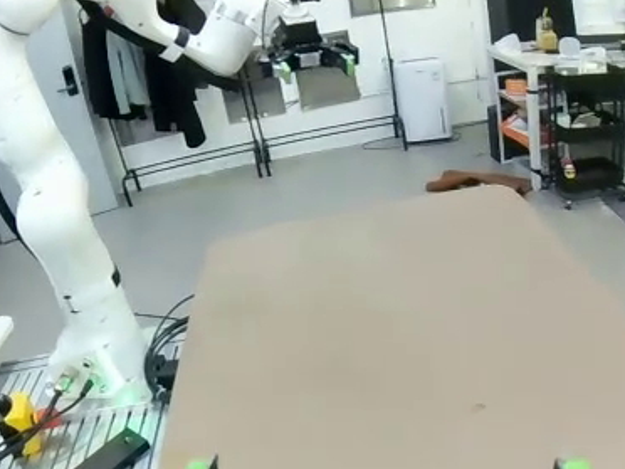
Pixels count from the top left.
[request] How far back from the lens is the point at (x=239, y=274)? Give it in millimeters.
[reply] 991 millimeters
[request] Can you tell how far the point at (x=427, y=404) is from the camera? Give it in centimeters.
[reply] 60.6 centimeters
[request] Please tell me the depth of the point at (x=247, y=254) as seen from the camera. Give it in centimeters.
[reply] 105.5 centimeters
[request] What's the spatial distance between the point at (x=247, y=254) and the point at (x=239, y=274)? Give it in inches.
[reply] 2.8 inches
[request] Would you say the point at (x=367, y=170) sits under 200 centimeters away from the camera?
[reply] Nope
